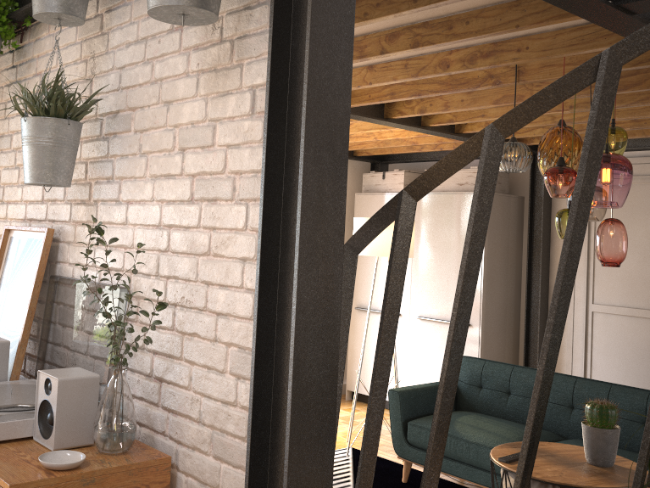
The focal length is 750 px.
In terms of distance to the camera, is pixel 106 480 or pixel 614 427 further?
pixel 614 427

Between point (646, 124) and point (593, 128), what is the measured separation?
3.96 meters

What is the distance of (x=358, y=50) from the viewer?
343 cm

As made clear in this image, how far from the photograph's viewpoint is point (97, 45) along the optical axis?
8.09 ft

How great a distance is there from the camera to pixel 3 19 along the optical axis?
283 centimetres

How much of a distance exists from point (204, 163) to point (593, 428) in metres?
2.34

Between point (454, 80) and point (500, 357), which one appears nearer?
point (454, 80)

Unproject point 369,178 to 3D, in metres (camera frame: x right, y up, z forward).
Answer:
(0.43, 0.64, 7.38)

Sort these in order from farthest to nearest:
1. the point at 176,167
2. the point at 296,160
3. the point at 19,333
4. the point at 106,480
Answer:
1. the point at 19,333
2. the point at 176,167
3. the point at 106,480
4. the point at 296,160

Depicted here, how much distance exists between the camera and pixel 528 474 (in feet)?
4.93

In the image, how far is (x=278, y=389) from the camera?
5.48 feet

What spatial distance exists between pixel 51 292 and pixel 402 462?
11.5 ft

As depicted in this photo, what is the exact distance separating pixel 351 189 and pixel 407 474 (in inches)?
132

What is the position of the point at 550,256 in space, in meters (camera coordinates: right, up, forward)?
(1.90, -0.10, 6.49)

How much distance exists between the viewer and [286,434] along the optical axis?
1560mm

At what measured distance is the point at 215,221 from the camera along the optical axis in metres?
1.93

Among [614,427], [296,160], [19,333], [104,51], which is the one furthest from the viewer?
[614,427]

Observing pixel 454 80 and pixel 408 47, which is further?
pixel 454 80

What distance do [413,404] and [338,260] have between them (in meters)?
3.61

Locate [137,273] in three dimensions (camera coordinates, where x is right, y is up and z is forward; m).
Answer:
(-0.56, -0.09, 2.21)

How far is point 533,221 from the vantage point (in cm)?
651

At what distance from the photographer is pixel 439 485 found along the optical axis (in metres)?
4.99

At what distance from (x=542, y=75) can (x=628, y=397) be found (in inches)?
79.4
